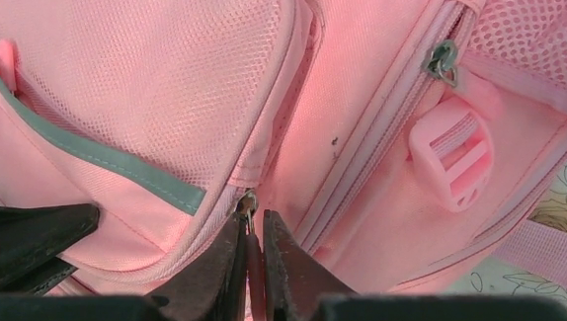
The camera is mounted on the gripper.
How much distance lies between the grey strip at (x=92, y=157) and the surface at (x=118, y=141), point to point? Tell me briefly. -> About 1.3 cm apart.
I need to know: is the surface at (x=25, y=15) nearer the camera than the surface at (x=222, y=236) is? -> no
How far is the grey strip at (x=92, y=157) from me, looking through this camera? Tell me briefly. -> It's about 17.3 cm away.
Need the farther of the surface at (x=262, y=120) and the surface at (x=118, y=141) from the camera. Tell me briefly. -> The more distant is the surface at (x=118, y=141).
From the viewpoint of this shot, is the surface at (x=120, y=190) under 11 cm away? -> no
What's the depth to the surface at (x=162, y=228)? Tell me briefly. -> I'd estimate 15.4 cm.
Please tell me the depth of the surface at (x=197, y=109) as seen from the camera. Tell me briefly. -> The camera is 15.3 cm from the surface at (x=197, y=109).
